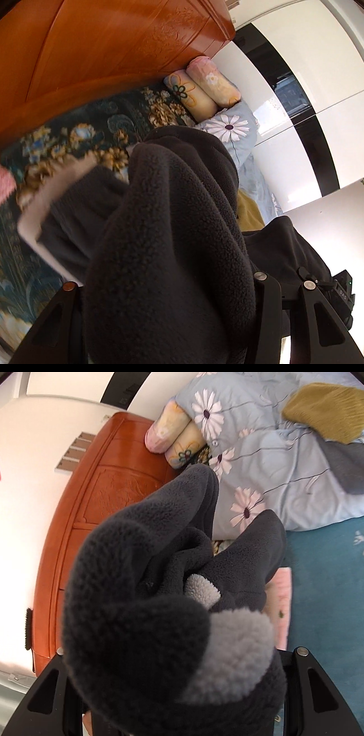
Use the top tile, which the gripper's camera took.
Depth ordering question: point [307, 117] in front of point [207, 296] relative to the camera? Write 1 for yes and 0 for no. 0
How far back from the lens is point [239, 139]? ~0.852 metres
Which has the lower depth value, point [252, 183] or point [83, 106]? point [83, 106]
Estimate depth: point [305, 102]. ~1.295 metres
